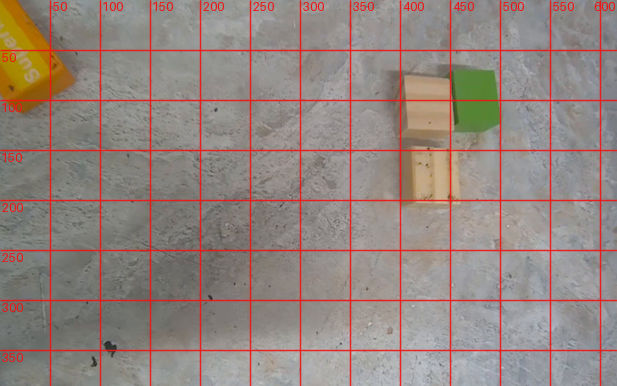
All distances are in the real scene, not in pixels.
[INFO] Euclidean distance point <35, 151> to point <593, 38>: 36.0 centimeters
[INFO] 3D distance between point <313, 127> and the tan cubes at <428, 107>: 6.7 centimeters
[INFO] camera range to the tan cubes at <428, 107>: 21.3 centimeters
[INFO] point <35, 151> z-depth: 16.8 centimeters
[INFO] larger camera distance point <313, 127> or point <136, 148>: point <313, 127>
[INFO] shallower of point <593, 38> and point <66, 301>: point <66, 301>
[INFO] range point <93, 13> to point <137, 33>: 2.3 centimeters
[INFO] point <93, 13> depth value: 18.8 centimeters
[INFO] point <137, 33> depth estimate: 19.2 centimeters
